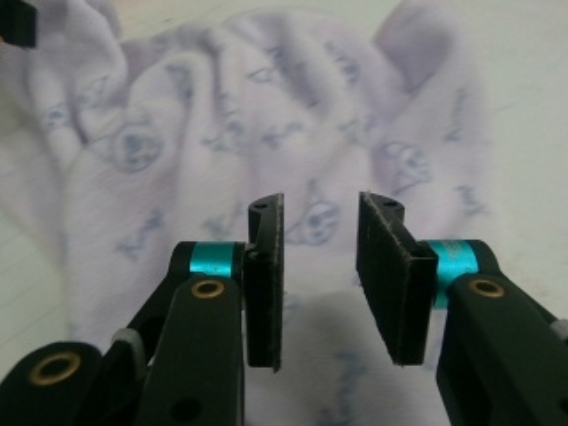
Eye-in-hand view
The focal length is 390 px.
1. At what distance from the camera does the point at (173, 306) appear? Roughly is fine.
6 centimetres from the camera.
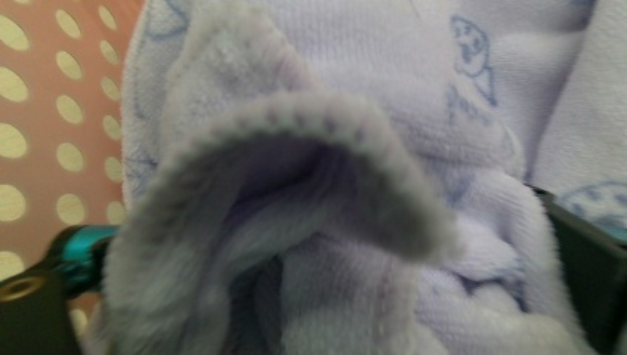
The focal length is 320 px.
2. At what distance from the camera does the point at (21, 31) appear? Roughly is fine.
9 centimetres from the camera.
